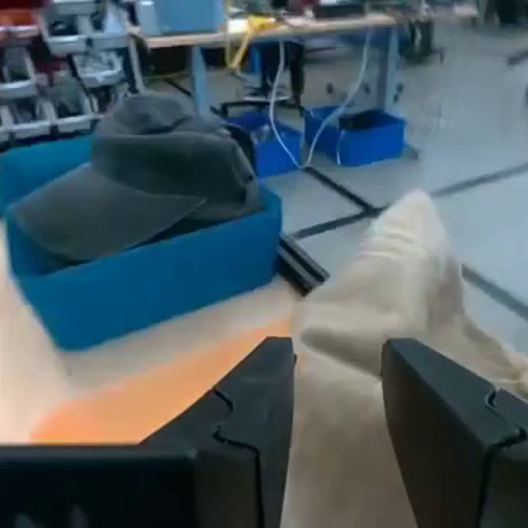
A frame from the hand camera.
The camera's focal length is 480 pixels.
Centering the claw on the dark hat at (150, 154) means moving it 12 cm to the left and 1 cm up.
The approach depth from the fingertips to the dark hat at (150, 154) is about 28 cm.
